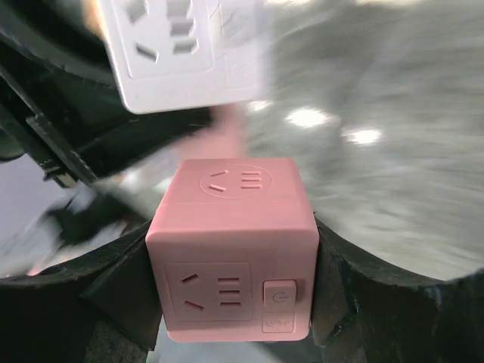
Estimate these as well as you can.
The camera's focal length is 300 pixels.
1. will need to grip the plug at <232, 237>, how wide is it
56 mm
2. From this vantage point, how far off is the plug at <232, 237>?
96 mm
